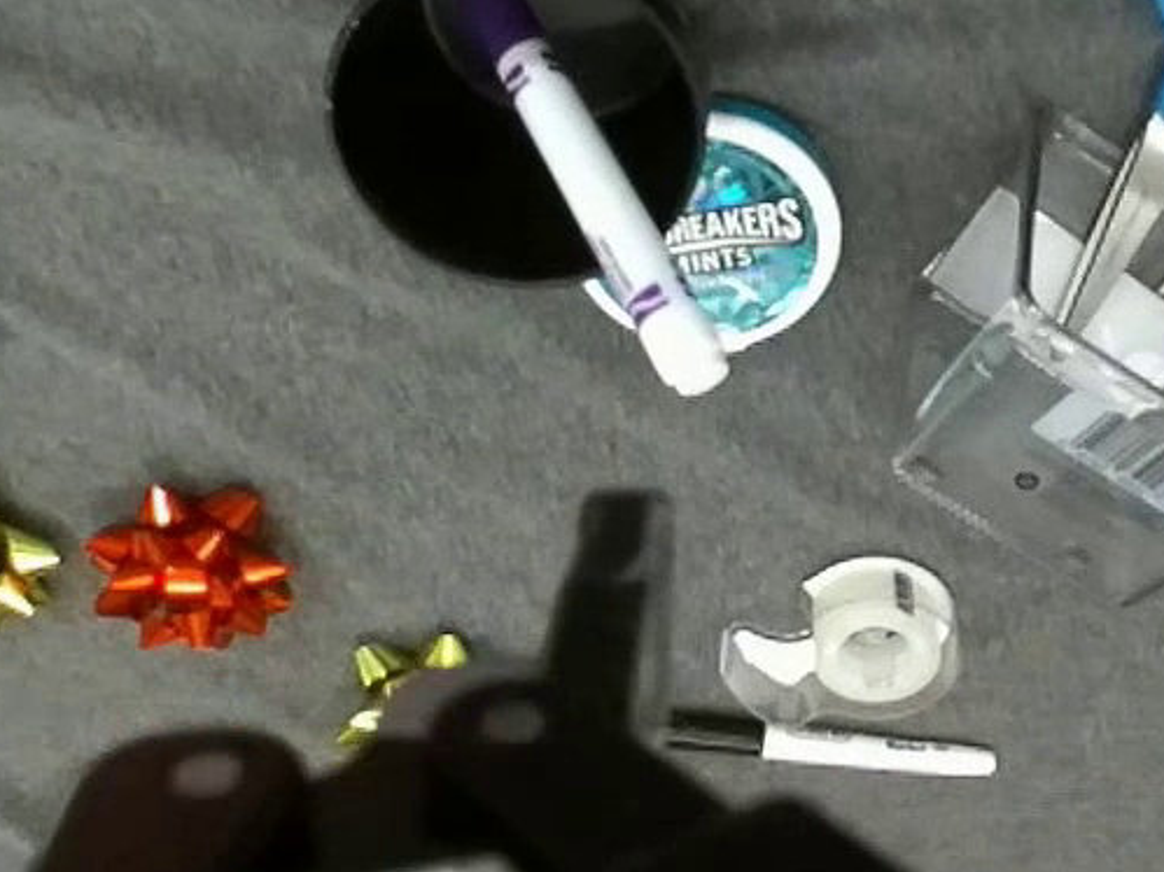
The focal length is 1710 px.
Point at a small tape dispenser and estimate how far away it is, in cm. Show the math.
Position in the image: (873, 658)
Endpoints: (720, 648), (956, 632)
Size in pixels = sqrt((956 - 720)**2 + (648 - 632)**2) = 237 px
Physical size ~ 8.3 cm
Distance from the camera = focal length * physical size / size in pixels = 1710 * 8.3 / 237 = 59.9 cm
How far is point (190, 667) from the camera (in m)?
0.613
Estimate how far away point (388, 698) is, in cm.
61.8
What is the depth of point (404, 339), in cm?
53.0
